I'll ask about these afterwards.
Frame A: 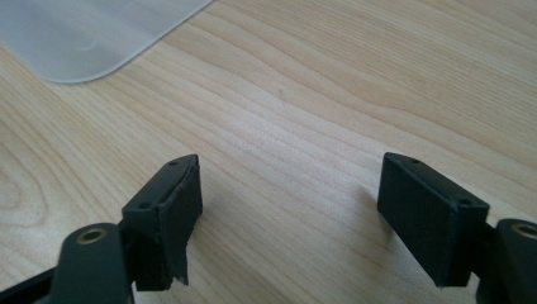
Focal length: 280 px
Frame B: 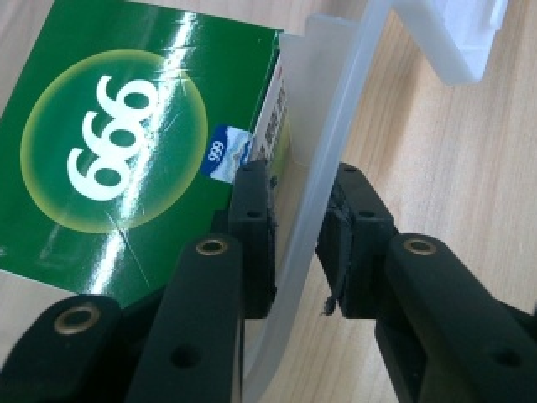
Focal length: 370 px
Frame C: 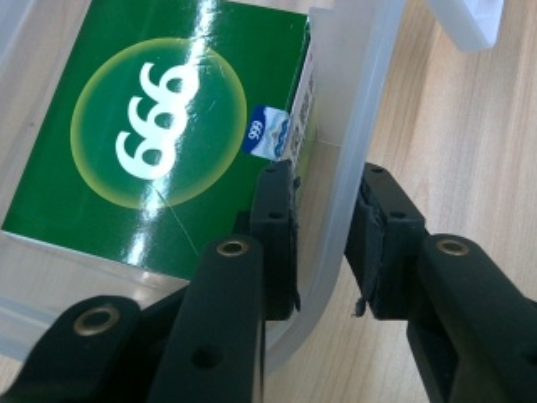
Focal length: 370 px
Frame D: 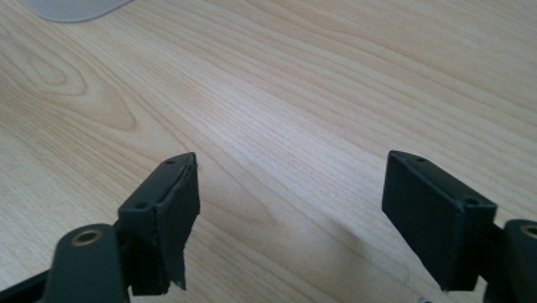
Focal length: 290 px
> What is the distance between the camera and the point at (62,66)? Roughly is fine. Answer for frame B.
11 cm
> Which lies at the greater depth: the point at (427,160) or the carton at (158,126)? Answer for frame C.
the point at (427,160)
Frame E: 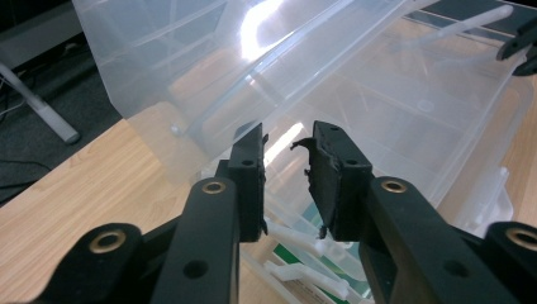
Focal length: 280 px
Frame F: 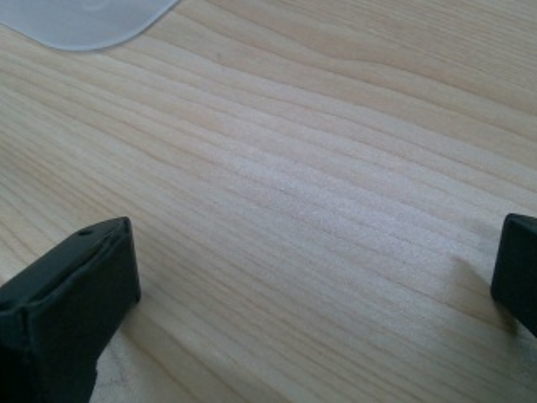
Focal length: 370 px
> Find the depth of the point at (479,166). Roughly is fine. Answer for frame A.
11 cm
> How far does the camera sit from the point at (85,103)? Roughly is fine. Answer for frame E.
152 cm
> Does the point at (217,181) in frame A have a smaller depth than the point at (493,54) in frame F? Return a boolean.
true
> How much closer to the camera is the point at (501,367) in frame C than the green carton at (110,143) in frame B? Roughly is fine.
6 cm
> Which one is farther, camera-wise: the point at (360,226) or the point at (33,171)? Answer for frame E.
the point at (33,171)
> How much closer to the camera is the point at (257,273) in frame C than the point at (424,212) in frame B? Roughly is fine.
10 cm
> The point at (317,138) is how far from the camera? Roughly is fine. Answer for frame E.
11 cm
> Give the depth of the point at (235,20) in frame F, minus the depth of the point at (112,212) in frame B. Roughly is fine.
5 cm
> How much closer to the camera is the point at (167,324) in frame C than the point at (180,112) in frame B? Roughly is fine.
3 cm
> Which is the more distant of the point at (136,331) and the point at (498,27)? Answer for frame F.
the point at (498,27)
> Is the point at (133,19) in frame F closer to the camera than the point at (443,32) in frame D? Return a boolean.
true
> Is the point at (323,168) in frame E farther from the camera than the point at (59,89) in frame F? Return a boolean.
false
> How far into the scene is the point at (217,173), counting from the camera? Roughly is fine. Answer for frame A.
11 cm
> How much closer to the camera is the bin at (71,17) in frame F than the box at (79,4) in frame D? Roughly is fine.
3 cm
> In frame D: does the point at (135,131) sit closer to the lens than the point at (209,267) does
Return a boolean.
false
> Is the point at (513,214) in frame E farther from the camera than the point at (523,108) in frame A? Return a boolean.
true
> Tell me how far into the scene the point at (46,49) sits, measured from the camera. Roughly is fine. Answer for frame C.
22 cm
